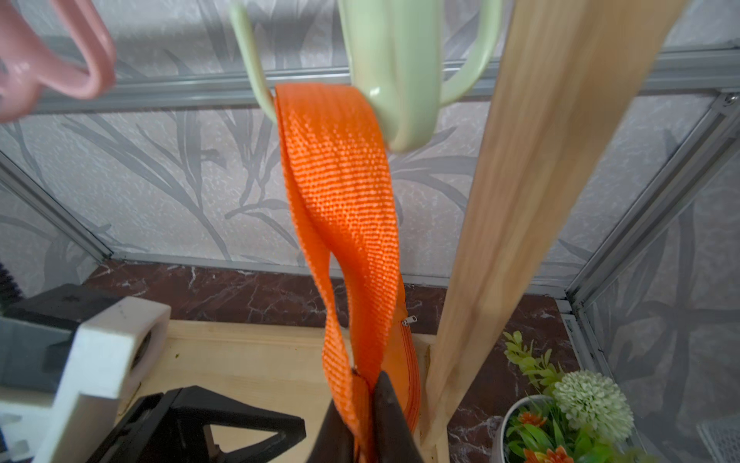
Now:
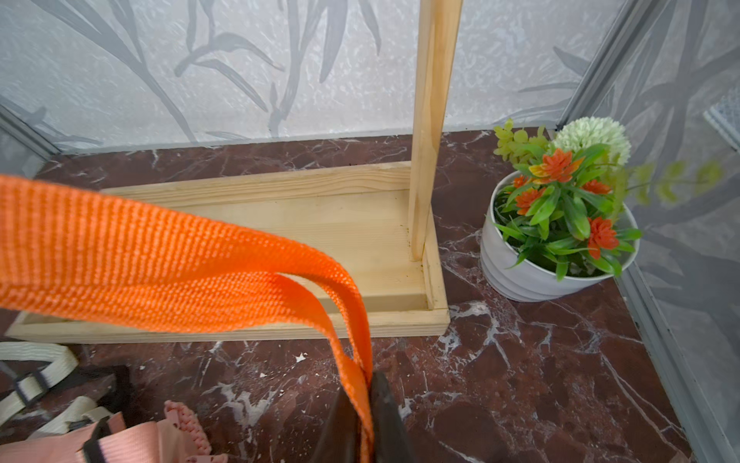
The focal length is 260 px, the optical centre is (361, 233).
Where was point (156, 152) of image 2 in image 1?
[195, 270]
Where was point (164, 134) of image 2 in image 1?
[204, 252]
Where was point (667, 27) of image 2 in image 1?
[661, 255]
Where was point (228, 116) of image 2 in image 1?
[263, 247]
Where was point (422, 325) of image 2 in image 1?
out of view
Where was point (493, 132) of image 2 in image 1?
hidden
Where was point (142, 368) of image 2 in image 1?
out of view
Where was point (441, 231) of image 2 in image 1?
[453, 417]
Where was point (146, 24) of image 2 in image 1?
[210, 187]
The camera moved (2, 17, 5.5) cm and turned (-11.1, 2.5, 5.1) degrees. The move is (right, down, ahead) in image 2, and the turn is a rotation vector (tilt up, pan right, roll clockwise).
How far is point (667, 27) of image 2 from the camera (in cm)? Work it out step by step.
Same point in image 1: (661, 255)
Lens distortion: small, but non-square pixels can throw off triangulation
Depth by eye ≈ 34.6 cm
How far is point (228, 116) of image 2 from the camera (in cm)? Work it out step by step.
Same point in image 1: (263, 247)
Lens distortion: small, but non-square pixels can throw off triangulation
Depth by eye ≈ 56.1 cm
